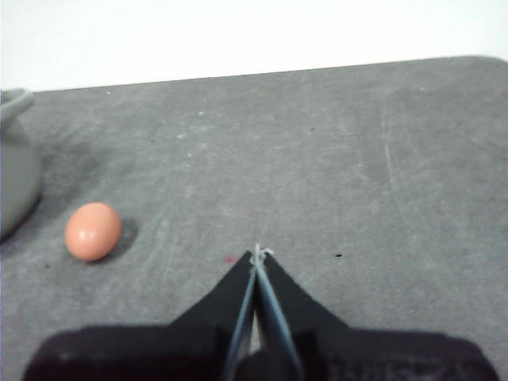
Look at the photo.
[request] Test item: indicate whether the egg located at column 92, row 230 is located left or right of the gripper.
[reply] Left
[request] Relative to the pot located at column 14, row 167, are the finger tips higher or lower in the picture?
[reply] Lower
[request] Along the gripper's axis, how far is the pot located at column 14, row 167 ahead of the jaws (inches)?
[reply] Around 7.7 in
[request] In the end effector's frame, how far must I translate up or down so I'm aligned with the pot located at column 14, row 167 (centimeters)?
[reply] Down by 2.7 cm
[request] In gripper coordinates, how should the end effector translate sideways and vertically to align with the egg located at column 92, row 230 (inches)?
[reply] Left by 5.3 in, then down by 2.5 in
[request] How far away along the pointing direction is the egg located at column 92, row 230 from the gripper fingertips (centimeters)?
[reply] Around 14.4 cm
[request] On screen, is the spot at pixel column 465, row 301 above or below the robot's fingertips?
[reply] Below
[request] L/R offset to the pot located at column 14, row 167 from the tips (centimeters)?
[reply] Left by 22.2 cm
